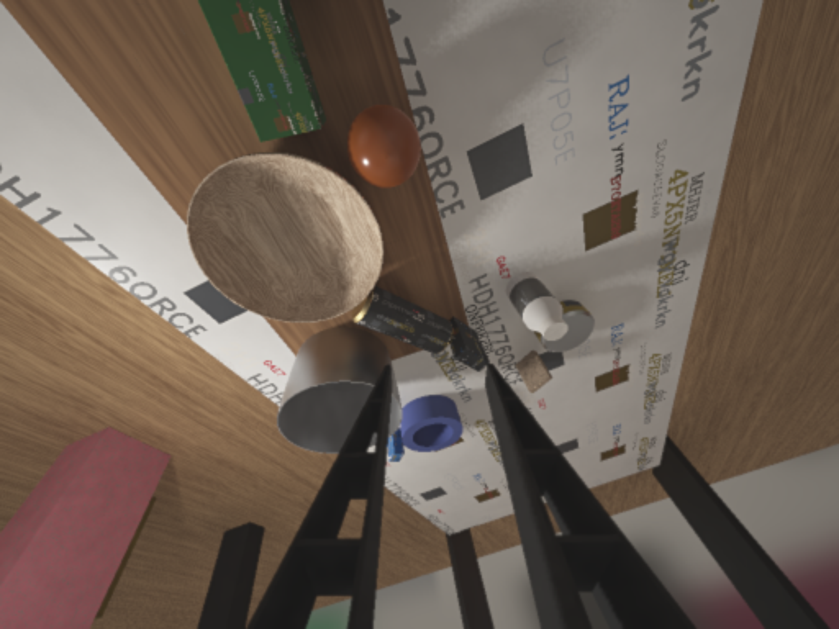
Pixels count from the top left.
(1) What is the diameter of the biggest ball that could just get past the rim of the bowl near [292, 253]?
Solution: 6.9 inches
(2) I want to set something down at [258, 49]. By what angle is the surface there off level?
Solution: 0°
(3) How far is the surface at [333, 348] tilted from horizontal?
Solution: 84°
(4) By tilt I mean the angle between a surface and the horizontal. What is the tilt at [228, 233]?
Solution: 37°
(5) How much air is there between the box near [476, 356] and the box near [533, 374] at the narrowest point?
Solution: 4.8 inches
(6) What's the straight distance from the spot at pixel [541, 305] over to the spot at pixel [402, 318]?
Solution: 6.8 inches
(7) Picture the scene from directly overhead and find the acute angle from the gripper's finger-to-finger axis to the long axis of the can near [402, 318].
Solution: 36°
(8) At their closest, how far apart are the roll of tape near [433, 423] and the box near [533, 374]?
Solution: 5.3 inches
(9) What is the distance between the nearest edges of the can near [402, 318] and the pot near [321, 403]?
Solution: 1.1 inches
